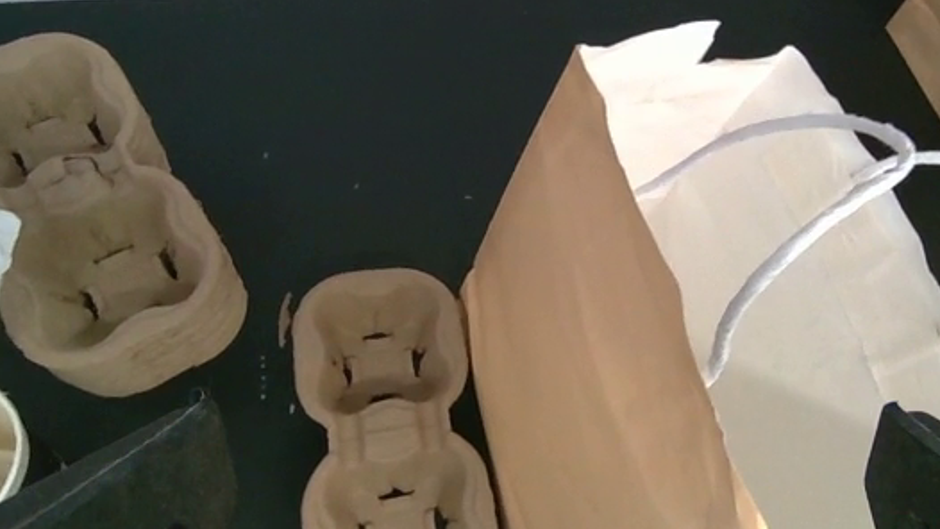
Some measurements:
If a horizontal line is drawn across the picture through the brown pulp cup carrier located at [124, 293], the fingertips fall below it.
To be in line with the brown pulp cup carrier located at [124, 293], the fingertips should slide 0.250 m to the left.
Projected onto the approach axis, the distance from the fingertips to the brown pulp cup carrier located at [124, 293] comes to 0.267 m.
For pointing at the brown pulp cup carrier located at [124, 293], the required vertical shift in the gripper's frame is down.
